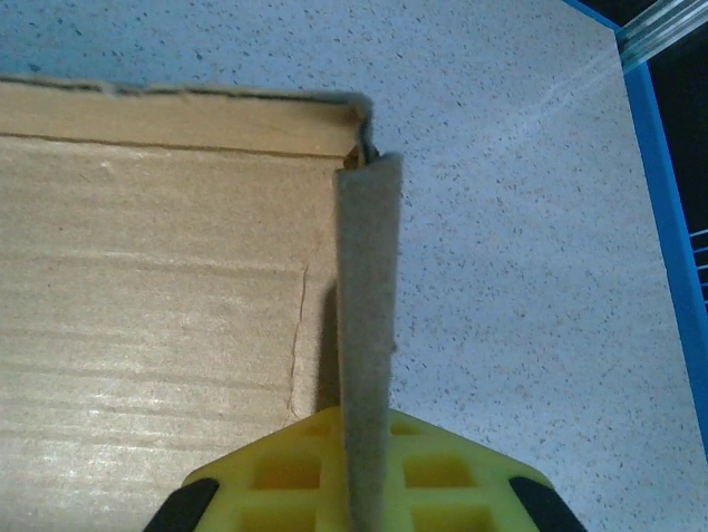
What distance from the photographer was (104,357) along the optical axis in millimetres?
174

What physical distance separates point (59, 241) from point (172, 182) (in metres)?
0.051

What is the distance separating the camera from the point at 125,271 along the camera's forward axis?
182 millimetres

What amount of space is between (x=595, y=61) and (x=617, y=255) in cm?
22.3

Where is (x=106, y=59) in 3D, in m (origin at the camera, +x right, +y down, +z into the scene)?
(-0.124, -0.104, 0.219)

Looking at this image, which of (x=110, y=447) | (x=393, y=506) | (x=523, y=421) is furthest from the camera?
(x=523, y=421)

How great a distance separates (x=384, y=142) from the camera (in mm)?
288

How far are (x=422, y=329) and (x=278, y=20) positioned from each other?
8.40 inches

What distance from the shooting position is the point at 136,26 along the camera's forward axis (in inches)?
9.09

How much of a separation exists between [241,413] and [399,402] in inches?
3.75

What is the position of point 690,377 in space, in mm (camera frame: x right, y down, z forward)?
(304, 101, 387)

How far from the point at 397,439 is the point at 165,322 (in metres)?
0.138

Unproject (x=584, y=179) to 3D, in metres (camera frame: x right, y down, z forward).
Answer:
(0.207, -0.078, 0.388)

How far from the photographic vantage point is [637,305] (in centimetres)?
37.4

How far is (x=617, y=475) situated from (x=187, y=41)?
39.9 cm

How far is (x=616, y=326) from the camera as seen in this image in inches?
13.86

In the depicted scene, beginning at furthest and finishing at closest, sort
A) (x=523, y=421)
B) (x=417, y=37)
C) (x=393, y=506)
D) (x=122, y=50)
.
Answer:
(x=417, y=37) > (x=523, y=421) > (x=122, y=50) > (x=393, y=506)

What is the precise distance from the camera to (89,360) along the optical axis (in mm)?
173

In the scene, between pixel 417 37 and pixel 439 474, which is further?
pixel 417 37

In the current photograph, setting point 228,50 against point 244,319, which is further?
point 228,50

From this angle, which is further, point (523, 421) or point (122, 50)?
point (523, 421)

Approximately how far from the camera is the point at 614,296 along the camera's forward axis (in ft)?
1.187

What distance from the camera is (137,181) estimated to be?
19.0 cm
